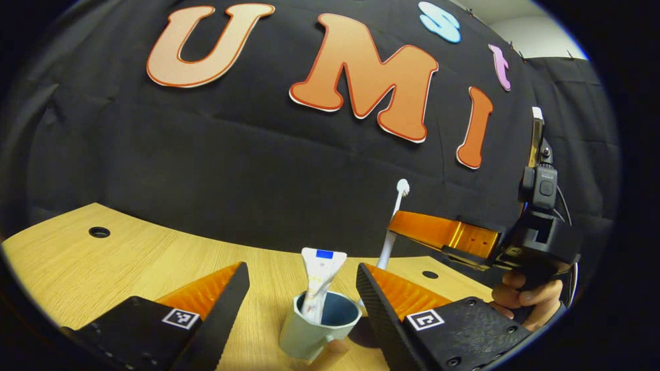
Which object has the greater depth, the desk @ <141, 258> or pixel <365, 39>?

Pixel <365, 39>.

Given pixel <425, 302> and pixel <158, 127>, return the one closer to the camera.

Pixel <425, 302>.

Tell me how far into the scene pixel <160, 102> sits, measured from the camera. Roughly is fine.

342 millimetres.

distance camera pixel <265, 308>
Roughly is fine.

284 millimetres.

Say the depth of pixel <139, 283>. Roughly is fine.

197 millimetres.

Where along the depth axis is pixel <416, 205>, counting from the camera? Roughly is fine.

575 millimetres.

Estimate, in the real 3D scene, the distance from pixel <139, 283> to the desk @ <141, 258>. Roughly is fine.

81 millimetres.

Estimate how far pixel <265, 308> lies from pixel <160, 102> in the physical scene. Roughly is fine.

547 millimetres.

